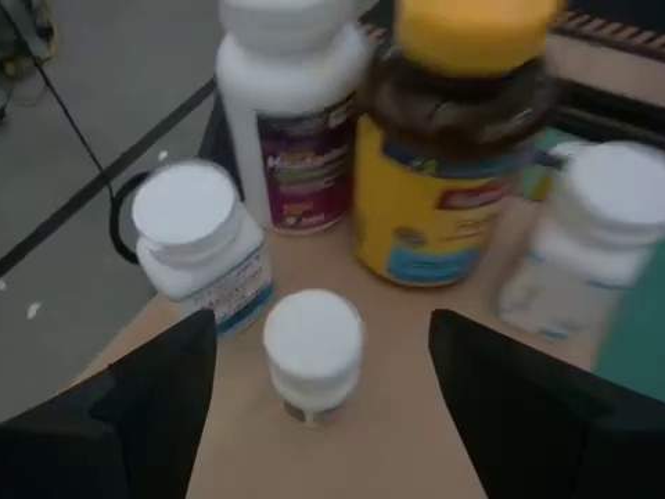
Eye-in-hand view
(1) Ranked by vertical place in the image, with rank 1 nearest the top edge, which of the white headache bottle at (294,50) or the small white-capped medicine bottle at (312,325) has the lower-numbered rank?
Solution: the white headache bottle
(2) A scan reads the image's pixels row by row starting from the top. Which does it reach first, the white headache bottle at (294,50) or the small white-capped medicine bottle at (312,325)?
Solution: the white headache bottle
